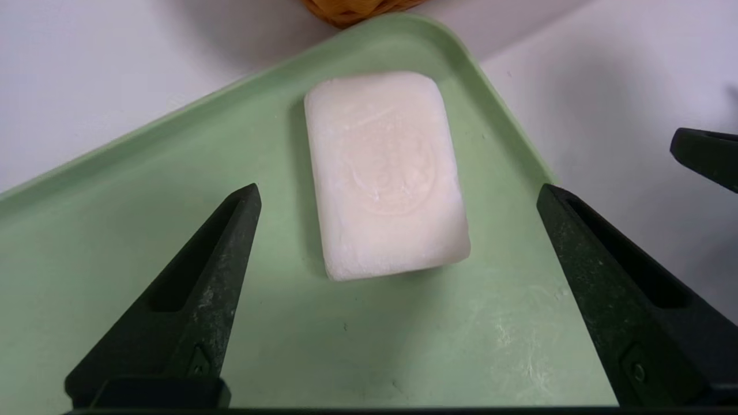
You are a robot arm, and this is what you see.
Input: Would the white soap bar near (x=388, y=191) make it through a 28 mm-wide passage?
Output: No
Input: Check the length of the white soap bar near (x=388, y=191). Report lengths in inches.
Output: 3.3 in
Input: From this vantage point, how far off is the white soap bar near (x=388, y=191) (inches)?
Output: 5.8 in
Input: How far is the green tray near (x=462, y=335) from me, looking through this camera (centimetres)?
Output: 16.4 cm
